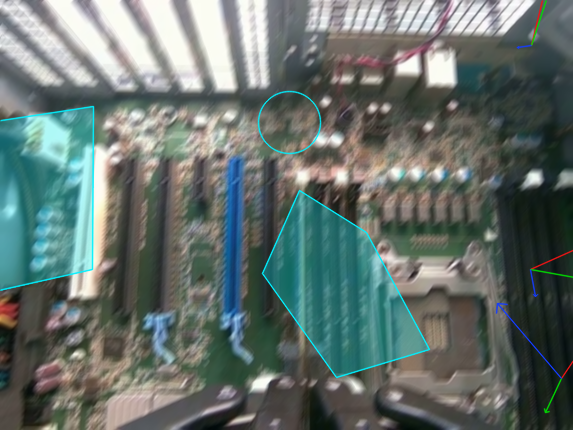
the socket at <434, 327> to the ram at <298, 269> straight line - 3.4 inches
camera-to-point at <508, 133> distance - 9.0 inches
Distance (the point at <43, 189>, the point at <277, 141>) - 5.7 inches
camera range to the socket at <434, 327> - 8.0 inches
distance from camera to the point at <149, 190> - 8.4 inches
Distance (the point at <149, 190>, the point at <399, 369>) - 7.1 inches
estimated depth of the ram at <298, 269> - 8.0 inches
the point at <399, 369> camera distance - 7.8 inches
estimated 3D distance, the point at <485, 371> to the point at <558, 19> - 7.4 inches
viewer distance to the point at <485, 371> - 7.7 inches
